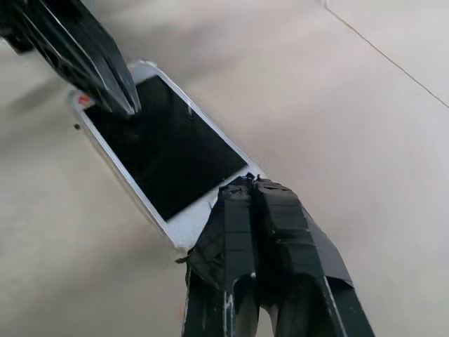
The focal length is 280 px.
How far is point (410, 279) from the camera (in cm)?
11.8
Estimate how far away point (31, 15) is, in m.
0.116
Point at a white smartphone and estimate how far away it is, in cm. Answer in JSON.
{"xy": [172, 158], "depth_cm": 13.8}
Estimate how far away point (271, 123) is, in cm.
15.6
